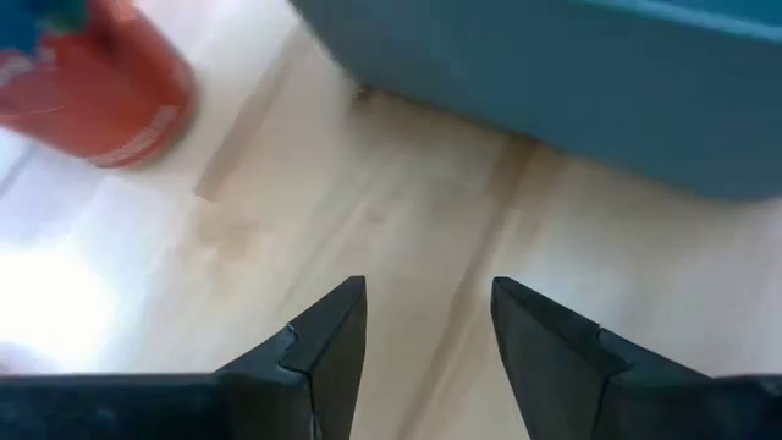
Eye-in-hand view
> Is the orange can at pixel (99, 95) less than 80mm away from the gripper tips or not? (yes/no)
no
